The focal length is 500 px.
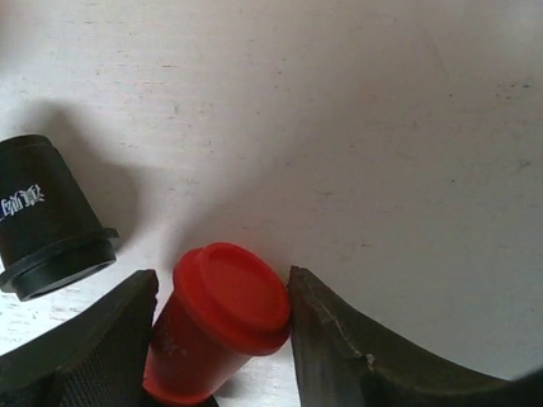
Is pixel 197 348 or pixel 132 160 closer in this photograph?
pixel 197 348

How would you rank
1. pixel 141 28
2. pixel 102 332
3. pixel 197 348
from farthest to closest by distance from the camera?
pixel 141 28 → pixel 197 348 → pixel 102 332

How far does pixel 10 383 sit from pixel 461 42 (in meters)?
0.13

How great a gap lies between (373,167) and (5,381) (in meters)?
0.11

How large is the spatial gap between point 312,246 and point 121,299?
0.06 meters

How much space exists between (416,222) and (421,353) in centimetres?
6.3

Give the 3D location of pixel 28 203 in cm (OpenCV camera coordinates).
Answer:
(-6.6, 0.0, 13.0)

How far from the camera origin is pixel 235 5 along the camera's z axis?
5.64 inches

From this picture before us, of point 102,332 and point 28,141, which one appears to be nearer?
point 102,332

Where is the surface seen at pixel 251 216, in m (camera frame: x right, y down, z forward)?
(-0.006, 0.004, 0.151)

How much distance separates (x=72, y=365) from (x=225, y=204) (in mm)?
82

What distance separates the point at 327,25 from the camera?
142mm

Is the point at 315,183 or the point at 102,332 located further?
the point at 315,183

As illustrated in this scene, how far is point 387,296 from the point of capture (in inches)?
5.88

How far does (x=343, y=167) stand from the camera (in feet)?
0.48

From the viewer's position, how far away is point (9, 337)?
16.7 centimetres

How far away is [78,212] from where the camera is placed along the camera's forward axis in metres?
0.14

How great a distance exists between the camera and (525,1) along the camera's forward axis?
0.444 feet

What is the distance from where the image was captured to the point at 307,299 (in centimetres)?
11.9

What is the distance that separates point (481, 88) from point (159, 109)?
0.09 meters

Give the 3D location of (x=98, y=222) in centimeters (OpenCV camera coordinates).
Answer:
(-5.2, 0.6, 14.4)

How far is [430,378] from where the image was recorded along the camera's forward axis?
72 millimetres

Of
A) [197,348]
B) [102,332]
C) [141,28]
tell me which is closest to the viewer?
[102,332]
